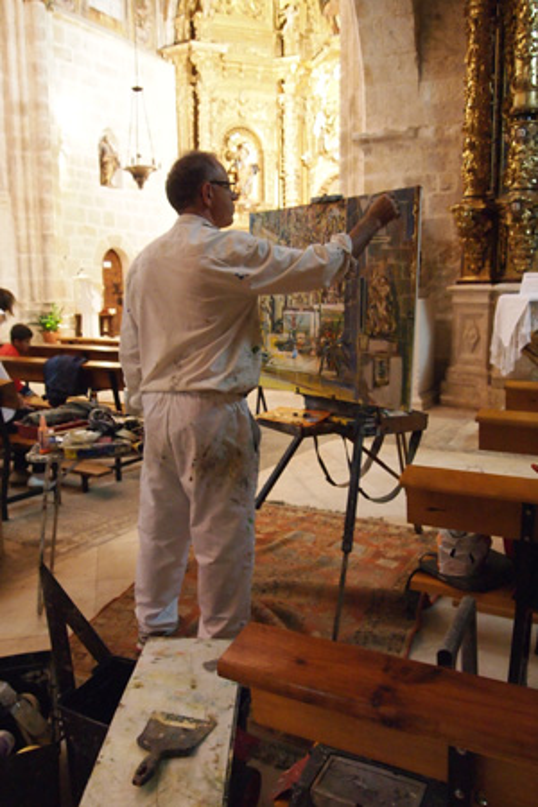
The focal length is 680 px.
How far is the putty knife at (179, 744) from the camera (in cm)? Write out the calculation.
Edge pixels: (133, 776), (216, 723)
True span across the view: about 20.1 cm
Span in the image = sqrt((216 - 133)^2 + (776 - 723)^2) = 98 px
Depth = focal length * true span / span in the image = 680 * 20.1 / 98 = 139.5 cm
